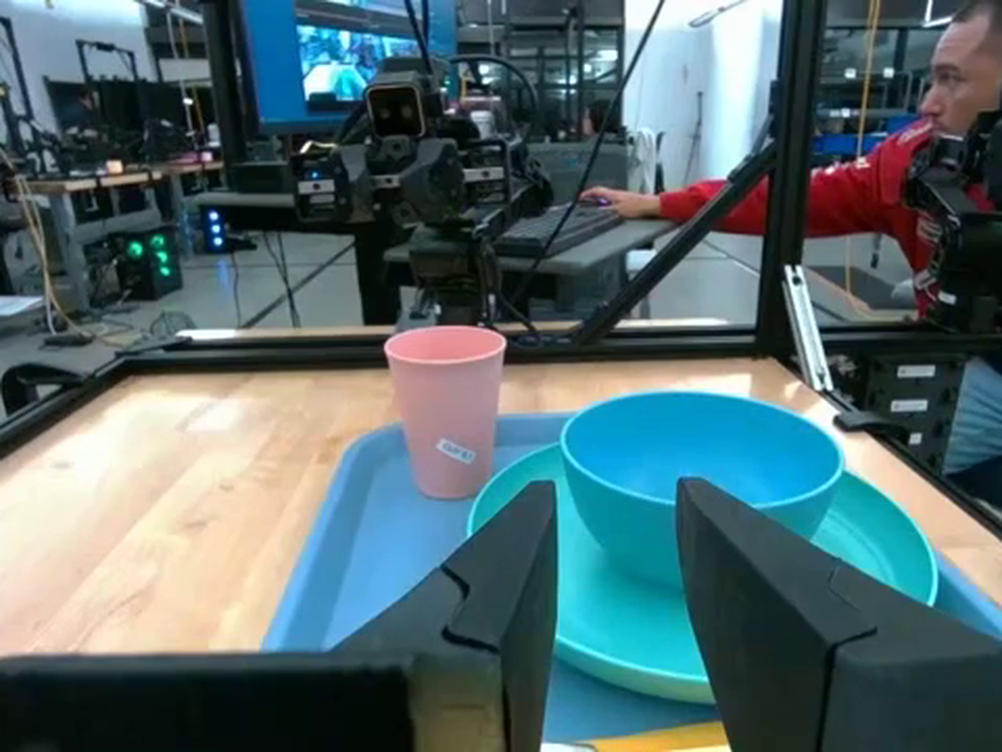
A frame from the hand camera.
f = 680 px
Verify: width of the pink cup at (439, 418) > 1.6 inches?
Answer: Yes.
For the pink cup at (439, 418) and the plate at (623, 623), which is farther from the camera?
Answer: The pink cup.
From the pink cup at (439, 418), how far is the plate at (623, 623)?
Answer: 180 millimeters.
